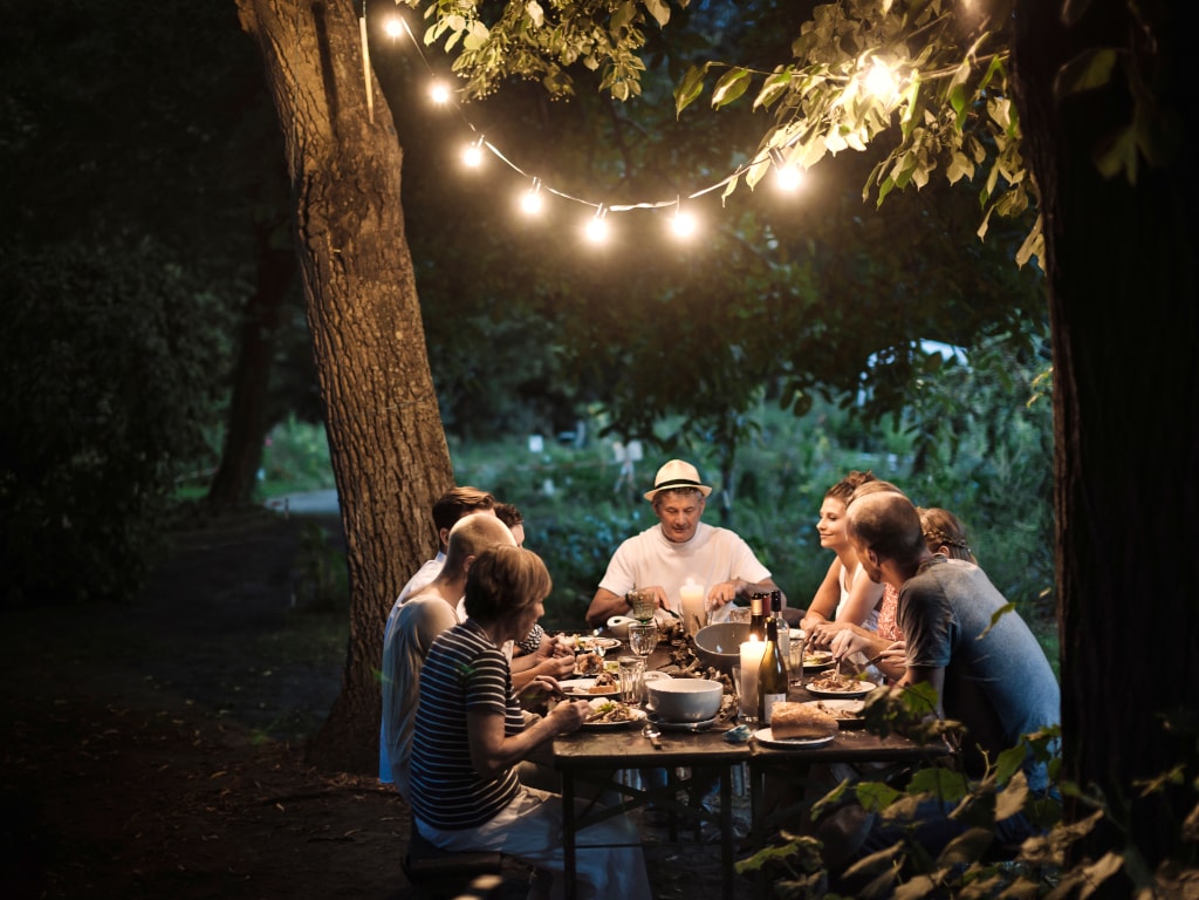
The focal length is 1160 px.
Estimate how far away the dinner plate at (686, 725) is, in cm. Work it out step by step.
Edges: (649, 721), (714, 724)
Physical size ≈ 19.8 cm
Size in pixels = √((714 - 649)² + (724 - 721)²) = 65 px
Depth = focal length × physical size / size in pixels = 1160 × 19.8 / 65 = 353.4 cm
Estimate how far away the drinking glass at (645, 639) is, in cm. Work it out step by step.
Edges: (643, 621), (643, 660)
Physical size ≈ 13.8 cm
Size in pixels = 660 - 621 = 39 px
Depth = focal length × physical size / size in pixels = 1160 × 13.8 / 39 = 410.5 cm
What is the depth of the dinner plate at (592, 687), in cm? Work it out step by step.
Edges: (561, 687), (619, 687)
Physical size ≈ 20.5 cm
Size in pixels = 619 - 561 = 58 px
Depth = focal length × physical size / size in pixels = 1160 × 20.5 / 58 = 410.0 cm
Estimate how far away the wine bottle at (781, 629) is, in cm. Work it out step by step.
Edges: (774, 590), (788, 660)
Physical size ≈ 25.8 cm
Size in pixels = √((788 - 774)² + (660 - 590)²) = 71 px
Depth = focal length × physical size / size in pixels = 1160 × 25.8 / 71 = 421.5 cm
